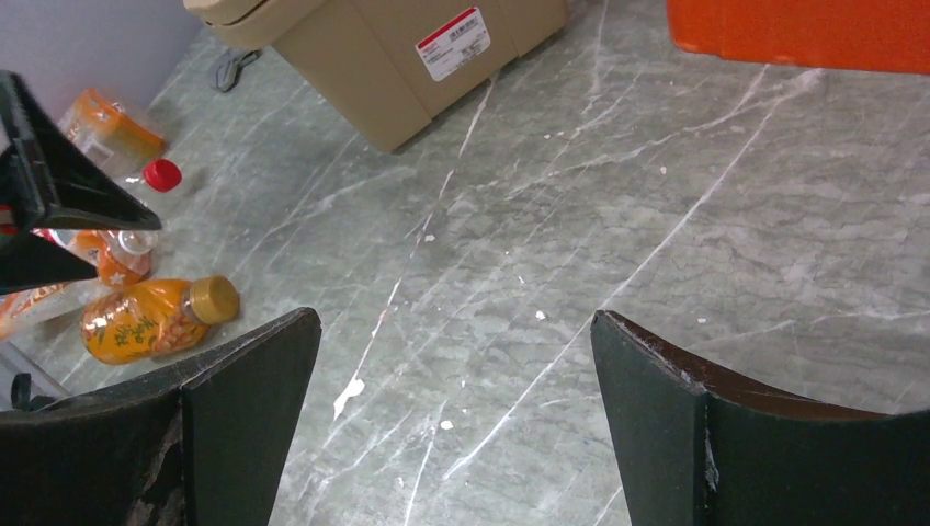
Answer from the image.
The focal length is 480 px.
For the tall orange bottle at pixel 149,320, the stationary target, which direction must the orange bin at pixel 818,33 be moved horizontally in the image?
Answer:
left
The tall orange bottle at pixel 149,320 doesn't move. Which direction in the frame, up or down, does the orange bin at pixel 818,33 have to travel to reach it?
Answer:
down
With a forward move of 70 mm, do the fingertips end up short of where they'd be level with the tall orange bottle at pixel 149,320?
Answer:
yes
